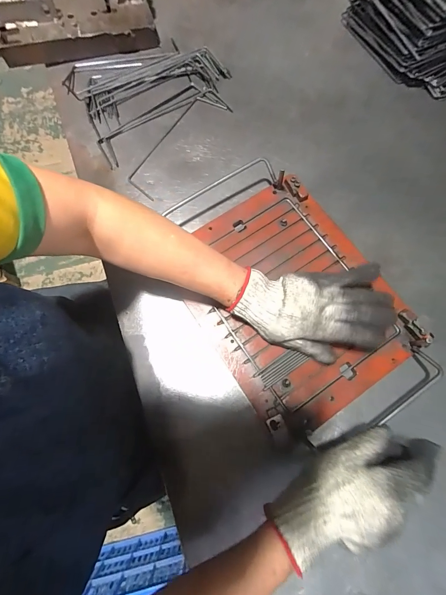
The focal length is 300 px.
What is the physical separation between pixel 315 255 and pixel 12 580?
1.385ft

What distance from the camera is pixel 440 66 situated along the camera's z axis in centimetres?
52.3

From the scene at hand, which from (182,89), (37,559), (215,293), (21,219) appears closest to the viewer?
(37,559)

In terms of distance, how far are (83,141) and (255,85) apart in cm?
30.8

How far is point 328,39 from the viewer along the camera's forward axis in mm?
579

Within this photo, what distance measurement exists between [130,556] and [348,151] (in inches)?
43.50

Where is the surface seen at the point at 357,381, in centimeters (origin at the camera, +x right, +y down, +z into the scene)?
(17.0, 10.5, 38.3)

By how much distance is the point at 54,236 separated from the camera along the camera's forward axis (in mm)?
263

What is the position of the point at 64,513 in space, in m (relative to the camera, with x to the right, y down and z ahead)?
(-0.113, 0.153, 0.216)

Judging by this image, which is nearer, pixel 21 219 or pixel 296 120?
pixel 21 219

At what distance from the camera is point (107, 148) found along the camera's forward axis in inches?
19.49

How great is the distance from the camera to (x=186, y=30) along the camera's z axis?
0.574 metres

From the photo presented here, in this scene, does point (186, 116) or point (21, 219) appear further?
point (186, 116)

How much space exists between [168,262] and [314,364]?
8.74 inches

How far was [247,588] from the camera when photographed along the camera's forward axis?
0.243 m

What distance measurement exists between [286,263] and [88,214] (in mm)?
261

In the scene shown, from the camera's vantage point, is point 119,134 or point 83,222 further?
point 119,134

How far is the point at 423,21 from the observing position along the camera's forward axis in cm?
47.8

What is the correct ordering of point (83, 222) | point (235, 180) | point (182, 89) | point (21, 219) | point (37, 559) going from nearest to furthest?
point (37, 559), point (21, 219), point (83, 222), point (235, 180), point (182, 89)

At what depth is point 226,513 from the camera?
34.1 centimetres

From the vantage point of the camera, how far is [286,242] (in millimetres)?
436

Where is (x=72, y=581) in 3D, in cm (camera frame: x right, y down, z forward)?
(-10.6, 20.0, 21.5)

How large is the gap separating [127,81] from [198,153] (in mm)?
194
